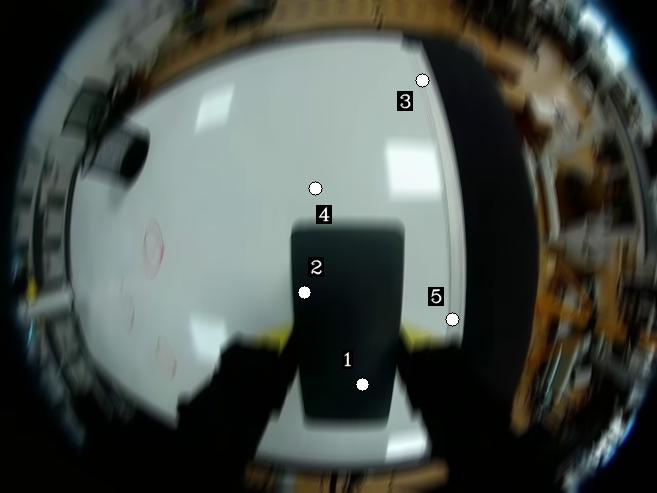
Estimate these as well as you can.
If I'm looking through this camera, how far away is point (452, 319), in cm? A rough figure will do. 18 cm
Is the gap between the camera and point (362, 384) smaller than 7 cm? no
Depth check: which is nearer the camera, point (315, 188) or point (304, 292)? point (304, 292)
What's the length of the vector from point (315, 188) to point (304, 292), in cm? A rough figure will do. 12 cm
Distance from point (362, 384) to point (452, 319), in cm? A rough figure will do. 13 cm
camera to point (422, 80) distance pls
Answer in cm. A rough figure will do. 18 cm
